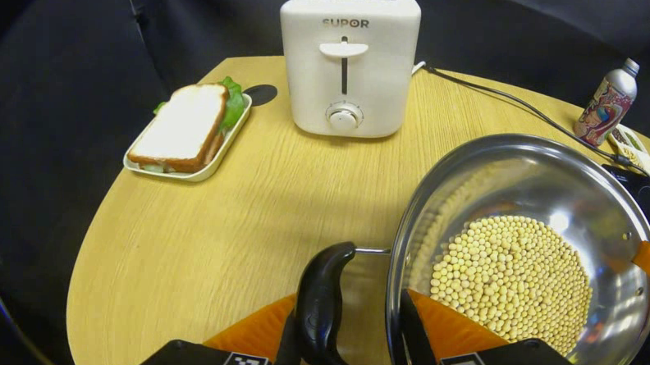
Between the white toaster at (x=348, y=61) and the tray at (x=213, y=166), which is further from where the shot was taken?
tray
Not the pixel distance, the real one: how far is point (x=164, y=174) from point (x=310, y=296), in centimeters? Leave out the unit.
20.7
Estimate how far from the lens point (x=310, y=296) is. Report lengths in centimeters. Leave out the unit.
11.5
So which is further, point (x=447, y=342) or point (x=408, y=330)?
point (x=408, y=330)
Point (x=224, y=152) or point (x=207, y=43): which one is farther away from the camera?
point (x=207, y=43)
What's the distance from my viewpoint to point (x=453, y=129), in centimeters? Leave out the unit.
27.6
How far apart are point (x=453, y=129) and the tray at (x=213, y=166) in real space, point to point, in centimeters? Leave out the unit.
26.6
